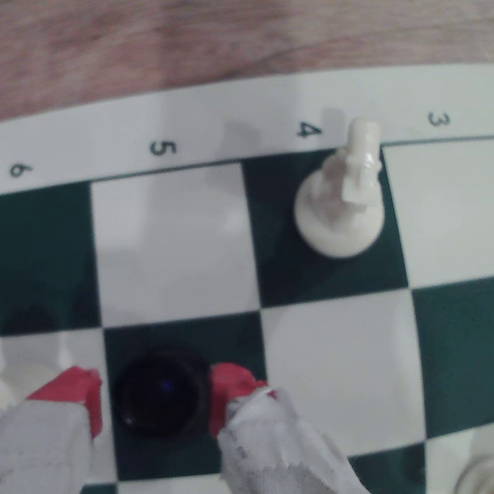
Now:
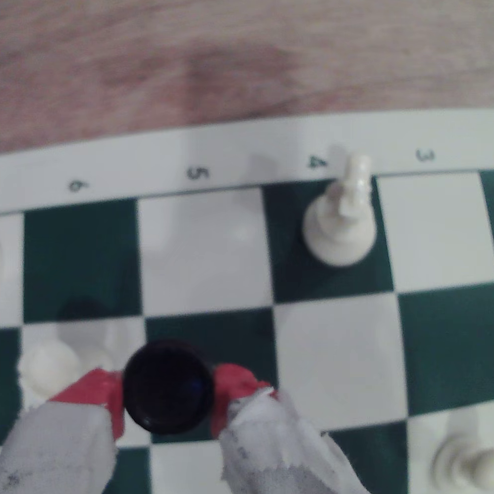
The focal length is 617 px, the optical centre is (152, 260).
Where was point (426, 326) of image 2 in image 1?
[446, 328]
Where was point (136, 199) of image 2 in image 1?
[89, 183]
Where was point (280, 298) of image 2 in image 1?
[268, 300]
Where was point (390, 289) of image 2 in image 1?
[403, 284]
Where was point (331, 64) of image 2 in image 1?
[321, 12]
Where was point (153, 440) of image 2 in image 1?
[121, 475]
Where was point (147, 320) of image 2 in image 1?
[107, 331]
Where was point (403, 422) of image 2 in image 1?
[421, 445]
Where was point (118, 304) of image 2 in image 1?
[72, 313]
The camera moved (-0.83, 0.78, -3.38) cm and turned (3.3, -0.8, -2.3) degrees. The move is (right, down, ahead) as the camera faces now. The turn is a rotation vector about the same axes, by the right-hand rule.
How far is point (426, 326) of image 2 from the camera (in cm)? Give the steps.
Match in image 1: (446, 328)
Lens distortion: too large to triangulate
Estimated depth ≈ 16.5 cm
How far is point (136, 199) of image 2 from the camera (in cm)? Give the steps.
Match in image 1: (89, 183)
Lens distortion: small
With the camera's turn undone = (89, 183) rotated by (-3.3, 0.8, 2.3) degrees = (100, 217)
Shift in x = 100 - 136 = -36 px
Pixels from centre = 100 - 152 = -52 px
Depth = (focal length * move right - pixels from centre * move ahead) / shift = (617 * (-0.83) - (-52) * (-3.38)) / (-36) = (-512.11 - 175.76) / (-36) = -687.87 / (-36) = 19.1 cm
